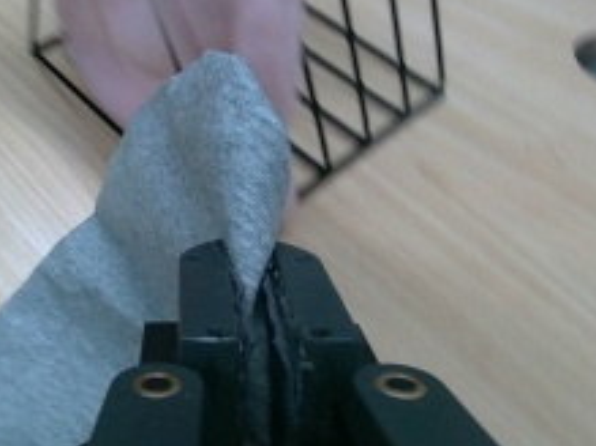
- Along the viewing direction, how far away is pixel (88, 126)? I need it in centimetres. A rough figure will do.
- approx. 32 cm
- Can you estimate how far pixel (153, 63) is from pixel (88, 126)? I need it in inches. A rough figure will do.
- approx. 3 in
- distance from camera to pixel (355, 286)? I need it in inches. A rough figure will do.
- approx. 11 in
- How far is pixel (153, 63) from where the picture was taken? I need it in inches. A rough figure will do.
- approx. 10 in
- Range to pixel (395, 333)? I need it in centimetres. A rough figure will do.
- approx. 27 cm
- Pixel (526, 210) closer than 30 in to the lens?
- yes
